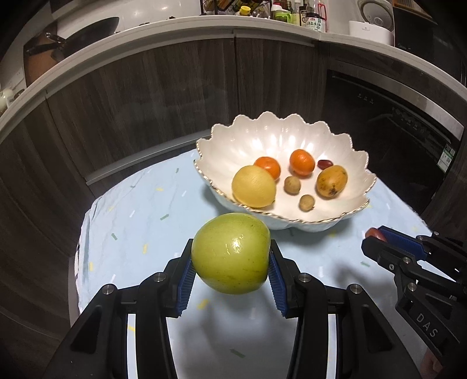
[request] how wide would u say the green apple is
Tell me briefly.
[reply] Roughly 0.041 m.
[request] The tangerine @ <302, 162> vs the white scalloped bowl, which is nearer the lens? Answer in a sentence.
[reply] I'd say the tangerine.
[request] Depth of the green apple from the viewer? Answer in a sentence.
[reply] The camera is 0.084 m from the green apple.
